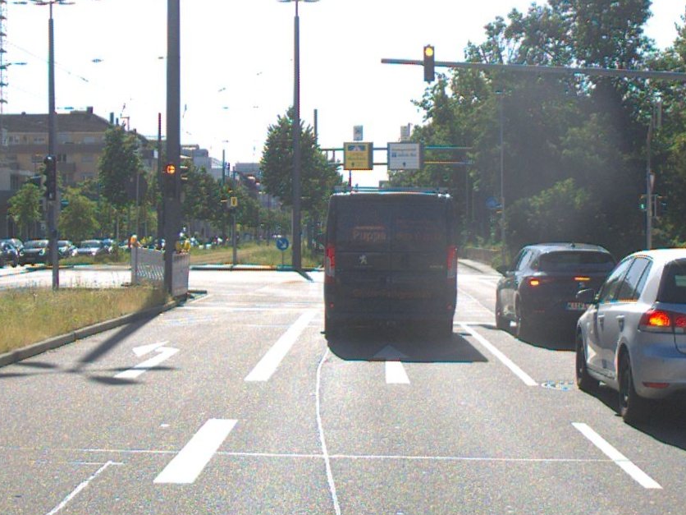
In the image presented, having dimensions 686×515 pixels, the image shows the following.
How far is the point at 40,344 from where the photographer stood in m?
17.1

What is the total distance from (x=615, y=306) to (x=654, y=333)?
61.3 inches

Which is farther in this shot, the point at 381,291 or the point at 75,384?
the point at 381,291

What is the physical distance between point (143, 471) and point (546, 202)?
61.0 meters

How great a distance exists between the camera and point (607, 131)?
2801 inches

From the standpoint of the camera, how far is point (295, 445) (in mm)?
9912

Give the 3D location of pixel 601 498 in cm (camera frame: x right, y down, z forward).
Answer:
(156, 139, 803)

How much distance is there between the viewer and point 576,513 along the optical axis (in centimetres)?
763

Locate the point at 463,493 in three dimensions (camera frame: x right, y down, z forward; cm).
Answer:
(74, 137, 815)

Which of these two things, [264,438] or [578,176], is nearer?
[264,438]

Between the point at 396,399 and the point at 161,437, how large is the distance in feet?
10.9

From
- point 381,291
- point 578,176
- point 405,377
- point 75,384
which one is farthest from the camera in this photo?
point 578,176

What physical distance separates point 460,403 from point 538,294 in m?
7.83

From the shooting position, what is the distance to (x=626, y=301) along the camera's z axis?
1229 cm

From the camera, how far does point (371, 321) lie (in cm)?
2093

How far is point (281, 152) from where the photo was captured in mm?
68636

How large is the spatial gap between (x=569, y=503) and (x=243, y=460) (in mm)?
2411

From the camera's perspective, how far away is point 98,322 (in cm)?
2153

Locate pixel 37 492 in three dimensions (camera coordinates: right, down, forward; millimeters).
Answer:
(-1818, 1329, 7897)

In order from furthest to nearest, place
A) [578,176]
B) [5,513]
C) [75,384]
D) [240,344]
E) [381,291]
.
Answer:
[578,176] → [381,291] → [240,344] → [75,384] → [5,513]

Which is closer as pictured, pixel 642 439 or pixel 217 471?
pixel 217 471

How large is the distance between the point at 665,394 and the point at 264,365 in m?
6.12

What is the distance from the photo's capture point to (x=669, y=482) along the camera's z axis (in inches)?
340
